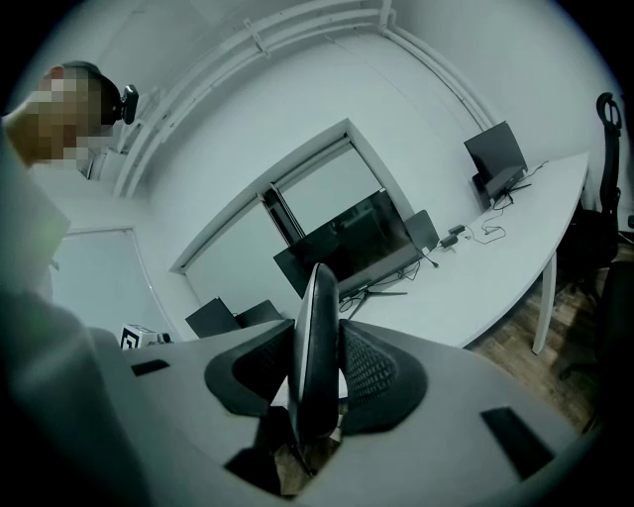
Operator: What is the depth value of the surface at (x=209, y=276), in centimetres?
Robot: Its depth is about 124.9 centimetres.
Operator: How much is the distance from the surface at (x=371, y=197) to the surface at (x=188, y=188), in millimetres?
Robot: Roughly 1459 millimetres.
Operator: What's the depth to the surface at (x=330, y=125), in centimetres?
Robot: Around 78.9 centimetres.
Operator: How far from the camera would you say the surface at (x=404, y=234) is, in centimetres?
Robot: I'd say 59.8 centimetres.
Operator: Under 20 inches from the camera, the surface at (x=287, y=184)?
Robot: nope
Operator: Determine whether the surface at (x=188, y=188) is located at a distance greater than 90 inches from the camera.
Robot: nope
